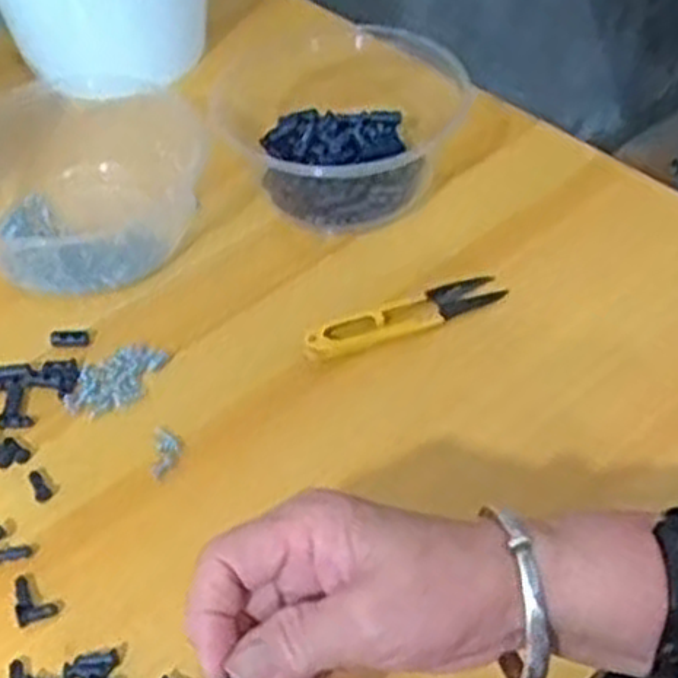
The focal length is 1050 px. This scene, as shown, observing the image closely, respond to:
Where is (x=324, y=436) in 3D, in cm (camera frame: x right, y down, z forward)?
(-0.6, 4.3, 46.3)

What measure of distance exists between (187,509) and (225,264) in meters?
0.148

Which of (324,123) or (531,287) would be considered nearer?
(531,287)

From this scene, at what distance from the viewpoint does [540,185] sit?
22.21 inches

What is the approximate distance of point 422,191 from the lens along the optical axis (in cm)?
55.3

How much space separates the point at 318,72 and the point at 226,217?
0.386 ft

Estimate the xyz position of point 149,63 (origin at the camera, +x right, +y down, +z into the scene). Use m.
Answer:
(-0.117, -0.169, 0.661)

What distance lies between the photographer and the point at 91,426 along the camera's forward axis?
0.475 m

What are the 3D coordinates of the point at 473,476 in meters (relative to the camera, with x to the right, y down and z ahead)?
(0.058, 0.059, 0.454)

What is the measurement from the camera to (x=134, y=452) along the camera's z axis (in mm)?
463

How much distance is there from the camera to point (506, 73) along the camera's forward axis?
1.052 m

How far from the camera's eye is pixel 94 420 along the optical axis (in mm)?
476

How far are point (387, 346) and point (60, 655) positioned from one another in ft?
0.658

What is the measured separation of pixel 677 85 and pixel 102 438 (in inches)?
36.60

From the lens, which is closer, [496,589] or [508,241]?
[496,589]

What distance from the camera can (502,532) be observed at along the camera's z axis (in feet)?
1.073

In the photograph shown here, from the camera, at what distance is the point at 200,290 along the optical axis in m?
0.528

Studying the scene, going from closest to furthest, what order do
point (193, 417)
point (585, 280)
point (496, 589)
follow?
1. point (496, 589)
2. point (193, 417)
3. point (585, 280)

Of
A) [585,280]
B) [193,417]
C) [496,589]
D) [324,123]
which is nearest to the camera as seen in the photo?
[496,589]

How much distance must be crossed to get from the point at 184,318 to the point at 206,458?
3.35 inches

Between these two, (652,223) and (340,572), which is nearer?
(340,572)

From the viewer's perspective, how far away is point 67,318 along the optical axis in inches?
20.26

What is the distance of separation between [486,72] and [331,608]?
2.634ft
